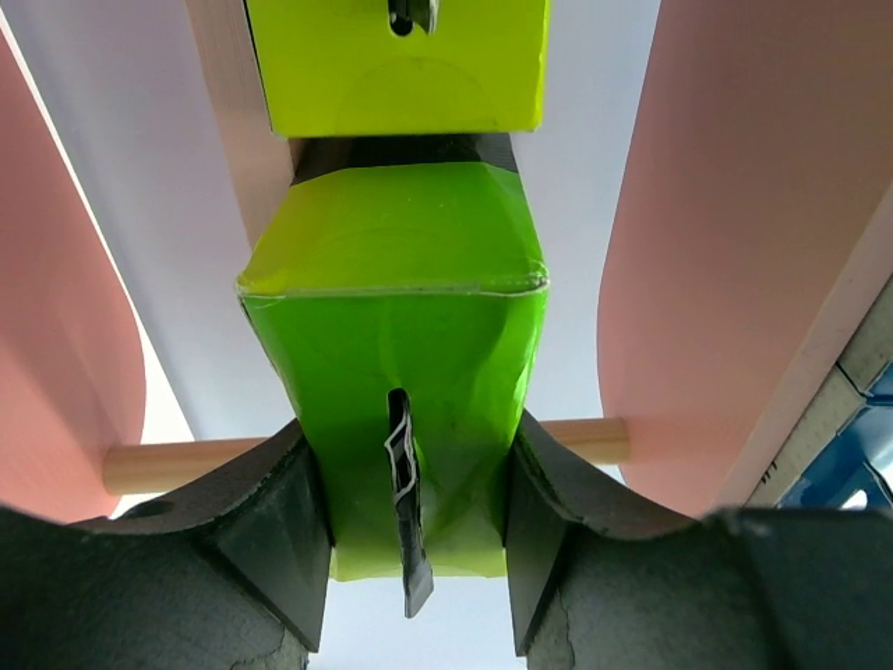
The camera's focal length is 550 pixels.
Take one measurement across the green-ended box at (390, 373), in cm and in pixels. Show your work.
Actual span ≈ 4.2 cm
Edge pixels: (285, 385), (532, 359)
Span in the image = √((532 - 285)² + (385 - 359)²) = 248 px
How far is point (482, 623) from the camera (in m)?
0.789
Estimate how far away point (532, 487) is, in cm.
8.8
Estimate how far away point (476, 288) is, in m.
0.084
